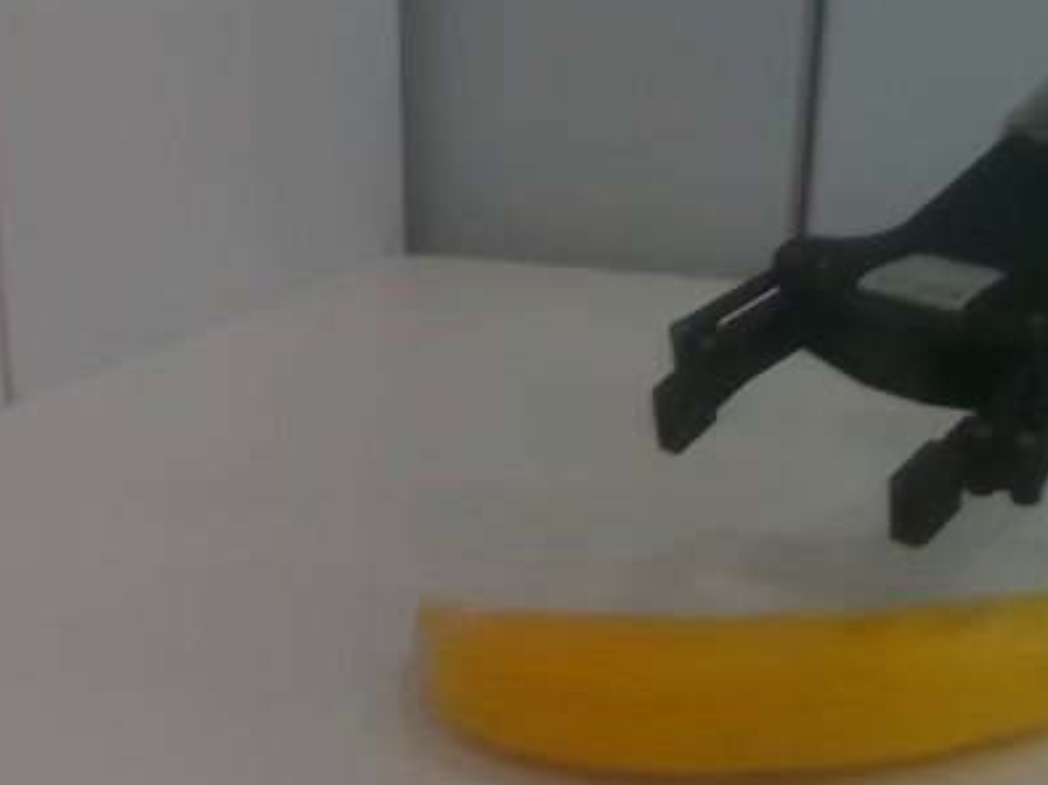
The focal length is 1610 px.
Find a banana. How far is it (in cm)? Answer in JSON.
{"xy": [778, 680], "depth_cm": 38.1}
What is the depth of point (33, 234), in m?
0.705
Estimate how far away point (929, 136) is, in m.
0.870
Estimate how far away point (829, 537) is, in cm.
54.0
